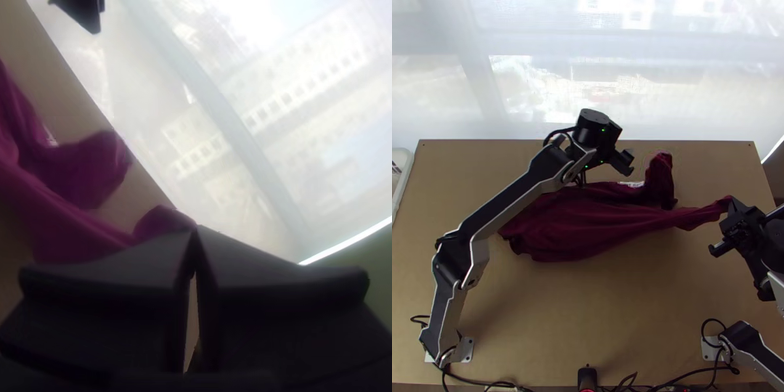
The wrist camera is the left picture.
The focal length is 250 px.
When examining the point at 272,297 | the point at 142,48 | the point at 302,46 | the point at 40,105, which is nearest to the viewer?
the point at 272,297

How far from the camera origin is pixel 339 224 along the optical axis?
0.74 meters

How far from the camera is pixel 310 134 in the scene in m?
0.65

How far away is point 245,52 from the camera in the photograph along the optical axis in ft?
1.94

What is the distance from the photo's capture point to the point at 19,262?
247 mm

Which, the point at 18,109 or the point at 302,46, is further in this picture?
the point at 302,46

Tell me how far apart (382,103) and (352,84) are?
0.11 meters

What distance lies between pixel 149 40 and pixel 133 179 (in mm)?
443

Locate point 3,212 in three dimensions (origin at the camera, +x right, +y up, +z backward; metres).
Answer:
(-0.250, -0.030, -0.254)

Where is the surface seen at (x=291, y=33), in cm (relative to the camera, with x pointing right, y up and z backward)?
(26.0, 42.7, -52.8)

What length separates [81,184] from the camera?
35.9 cm

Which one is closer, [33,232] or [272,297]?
[272,297]

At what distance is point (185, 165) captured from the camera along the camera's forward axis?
797 mm

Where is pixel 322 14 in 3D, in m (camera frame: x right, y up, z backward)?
(0.343, 0.472, -0.472)

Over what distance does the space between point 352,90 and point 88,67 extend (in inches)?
29.17

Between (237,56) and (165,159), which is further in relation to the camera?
(165,159)

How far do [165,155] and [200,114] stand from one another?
17.0 centimetres

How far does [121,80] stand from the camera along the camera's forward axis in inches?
26.77

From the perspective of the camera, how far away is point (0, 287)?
227 millimetres

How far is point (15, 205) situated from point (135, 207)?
0.856 ft

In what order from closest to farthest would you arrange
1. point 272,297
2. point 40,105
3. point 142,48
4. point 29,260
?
1. point 272,297
2. point 29,260
3. point 40,105
4. point 142,48

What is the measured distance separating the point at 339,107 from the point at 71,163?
67.2 centimetres

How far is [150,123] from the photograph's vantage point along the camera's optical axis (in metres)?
0.76
